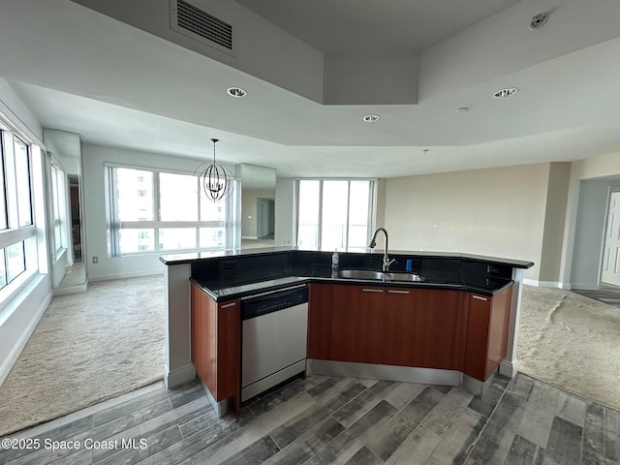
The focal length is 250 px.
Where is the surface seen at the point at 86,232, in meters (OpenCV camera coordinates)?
(-4.15, -0.01, 4.71)

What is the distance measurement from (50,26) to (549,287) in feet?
25.3

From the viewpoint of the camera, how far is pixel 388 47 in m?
1.76

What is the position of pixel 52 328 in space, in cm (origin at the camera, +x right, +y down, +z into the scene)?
(-299, 112, 295)

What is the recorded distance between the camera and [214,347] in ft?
5.59

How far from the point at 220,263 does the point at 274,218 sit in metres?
5.46

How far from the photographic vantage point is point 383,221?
26.3 feet

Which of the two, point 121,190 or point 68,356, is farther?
point 121,190

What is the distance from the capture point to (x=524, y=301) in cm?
428

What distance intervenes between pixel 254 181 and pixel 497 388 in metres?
5.97

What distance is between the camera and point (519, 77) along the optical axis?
1.48m

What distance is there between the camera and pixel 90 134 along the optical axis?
160 inches

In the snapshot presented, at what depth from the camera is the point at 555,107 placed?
71.6 inches

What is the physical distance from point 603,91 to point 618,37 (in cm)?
65

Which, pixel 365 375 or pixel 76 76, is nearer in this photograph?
pixel 76 76

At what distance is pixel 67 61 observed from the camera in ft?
4.76

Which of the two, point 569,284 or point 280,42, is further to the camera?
point 569,284

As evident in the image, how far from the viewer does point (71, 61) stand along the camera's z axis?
4.76ft

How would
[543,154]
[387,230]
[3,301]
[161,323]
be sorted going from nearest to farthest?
1. [3,301]
2. [161,323]
3. [543,154]
4. [387,230]

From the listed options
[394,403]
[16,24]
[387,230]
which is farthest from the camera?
[387,230]

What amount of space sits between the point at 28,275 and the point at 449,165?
7.48 metres

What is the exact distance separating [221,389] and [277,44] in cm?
231

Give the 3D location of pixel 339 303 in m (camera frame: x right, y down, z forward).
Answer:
(0.25, 0.61, 2.18)
